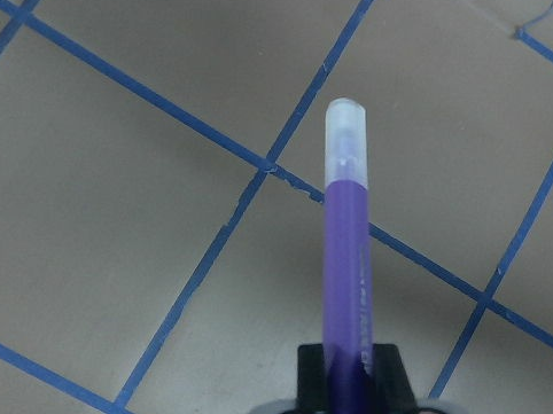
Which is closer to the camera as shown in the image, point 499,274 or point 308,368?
point 308,368

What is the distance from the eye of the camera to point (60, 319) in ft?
1.483

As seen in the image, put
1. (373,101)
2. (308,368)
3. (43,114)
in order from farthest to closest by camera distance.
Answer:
(373,101)
(43,114)
(308,368)

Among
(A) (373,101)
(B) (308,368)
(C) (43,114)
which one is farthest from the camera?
(A) (373,101)

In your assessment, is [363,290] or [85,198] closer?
[363,290]

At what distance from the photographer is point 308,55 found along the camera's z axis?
476 mm

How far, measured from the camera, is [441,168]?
48.9 centimetres

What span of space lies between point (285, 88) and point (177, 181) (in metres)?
0.126

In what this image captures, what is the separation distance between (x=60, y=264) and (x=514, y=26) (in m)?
0.470

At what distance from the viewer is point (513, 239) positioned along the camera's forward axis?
49.7 centimetres

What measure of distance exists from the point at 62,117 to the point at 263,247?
0.661 feet

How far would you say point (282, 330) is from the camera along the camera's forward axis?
473 mm

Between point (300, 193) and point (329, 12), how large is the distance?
169 mm

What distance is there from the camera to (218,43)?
18.40 inches

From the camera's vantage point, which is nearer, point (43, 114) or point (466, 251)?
point (43, 114)

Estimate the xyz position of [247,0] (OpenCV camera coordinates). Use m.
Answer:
(-0.026, -0.185, 0.470)

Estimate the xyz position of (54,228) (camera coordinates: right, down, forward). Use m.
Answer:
(-0.183, 0.018, 0.452)

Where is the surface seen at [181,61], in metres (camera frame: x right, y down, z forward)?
(-0.082, -0.127, 0.464)

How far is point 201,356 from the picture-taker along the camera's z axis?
0.465m

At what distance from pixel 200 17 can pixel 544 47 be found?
1.094 ft

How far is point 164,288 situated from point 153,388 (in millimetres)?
84

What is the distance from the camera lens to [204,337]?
0.465 meters

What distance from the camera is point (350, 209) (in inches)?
6.83
